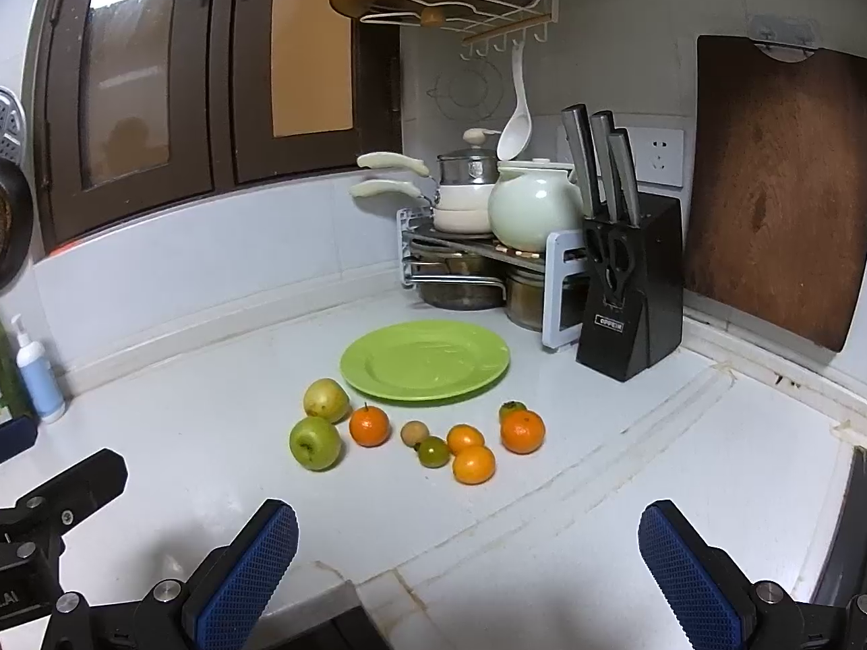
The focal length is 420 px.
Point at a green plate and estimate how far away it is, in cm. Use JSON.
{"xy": [430, 360], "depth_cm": 55.8}
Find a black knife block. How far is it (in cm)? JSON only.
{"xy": [629, 338], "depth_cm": 48.1}
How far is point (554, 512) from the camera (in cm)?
32.7
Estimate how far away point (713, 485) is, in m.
0.34
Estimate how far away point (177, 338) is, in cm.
60.0
